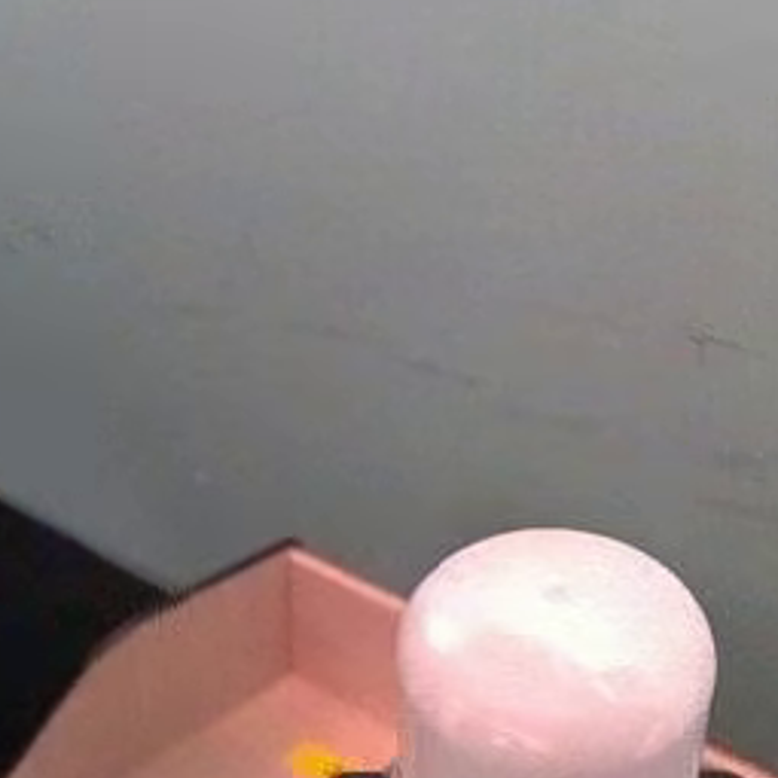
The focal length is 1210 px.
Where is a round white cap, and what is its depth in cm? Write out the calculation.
Pixel: (559, 660)
Edge pixels: (404, 712), (706, 712)
Apparent size = 706 − 404 = 302 px
Real size ≈ 3.0 cm
Depth = focal length × real size / apparent size = 1210 × 3.0 / 302 = 12.0 cm
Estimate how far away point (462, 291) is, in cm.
46.4
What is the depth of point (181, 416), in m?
0.606
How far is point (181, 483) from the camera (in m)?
0.626
